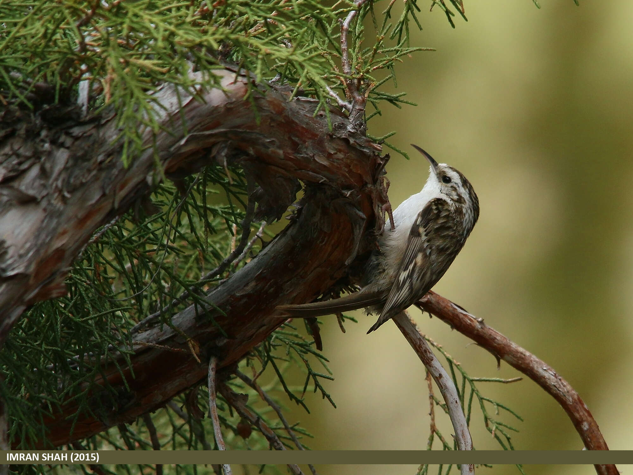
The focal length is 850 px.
what depth is point <312, 214> at
=> 32.8cm.
Tell me the distance from the viewpoint to point <431, 251>.
=> 40.2cm.
how far away is the bird seen at <409, 248> from the camera in this shot
=> 38.9cm.
